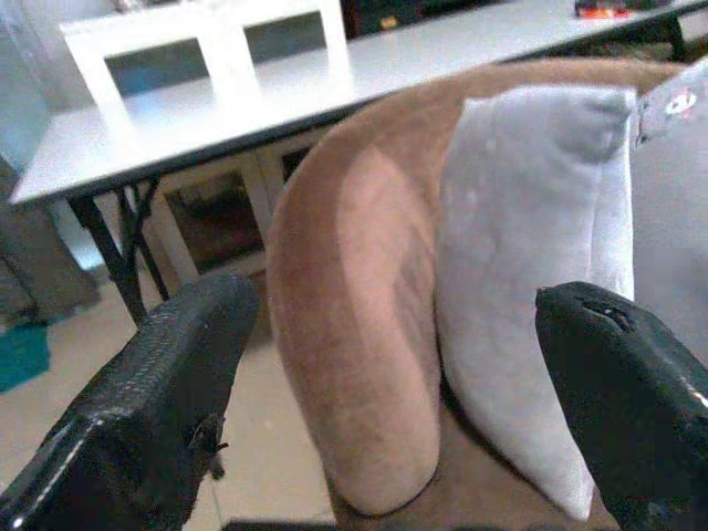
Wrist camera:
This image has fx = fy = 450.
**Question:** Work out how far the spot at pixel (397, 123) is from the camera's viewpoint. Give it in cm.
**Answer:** 61.7

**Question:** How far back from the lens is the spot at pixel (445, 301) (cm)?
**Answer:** 50.0

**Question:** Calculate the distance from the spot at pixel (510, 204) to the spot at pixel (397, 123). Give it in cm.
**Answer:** 27.0

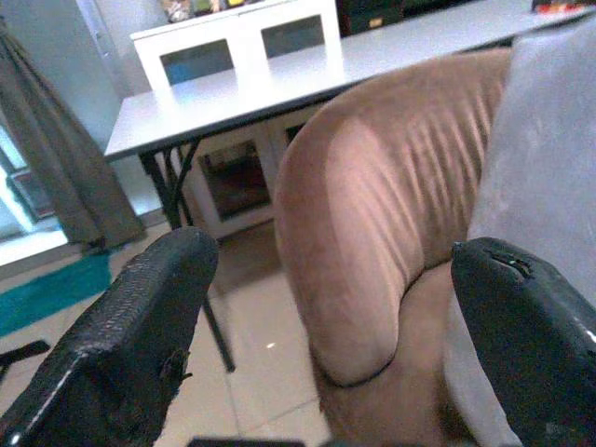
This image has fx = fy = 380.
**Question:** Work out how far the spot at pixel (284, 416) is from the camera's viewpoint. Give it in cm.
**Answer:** 92.0

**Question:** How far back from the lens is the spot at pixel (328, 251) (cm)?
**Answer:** 51.2

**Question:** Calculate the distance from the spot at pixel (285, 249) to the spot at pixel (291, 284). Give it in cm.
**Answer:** 5.0

